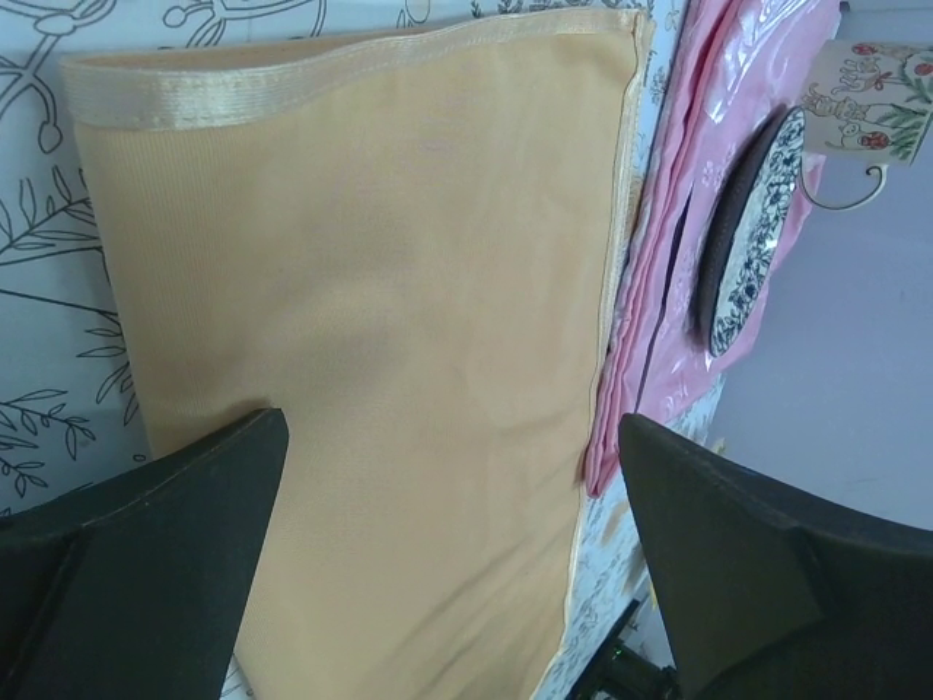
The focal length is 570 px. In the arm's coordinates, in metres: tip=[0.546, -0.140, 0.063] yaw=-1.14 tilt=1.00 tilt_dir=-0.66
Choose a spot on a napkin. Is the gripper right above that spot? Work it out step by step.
Napkin: pixel (394, 337)
Spot straight below the gripper: (347, 381)
Gap right in the picture: about 0.021 m
Gap up in the picture: about 0.007 m
Picture right, in the arm's axes = (cos(yaw), sin(yaw)) = (cos(-1.14), sin(-1.14)) = (0.418, -0.909)
Picture up, in the arm's axes = (-sin(yaw), cos(yaw)) = (0.909, 0.418)
Move = gap right * picture right + gap up * picture up = 0.021 * (0.418, -0.909) + 0.007 * (0.909, 0.418) = (0.015, -0.016) m
Goal = tip + move = (0.546, -0.140) + (0.015, -0.016) = (0.561, -0.156) m
Length of the move = sqrt(0.015^2 + (-0.016)^2) = 0.022 m
Lined up (within 0.02 m)? 0.022 >= 0.02, so no
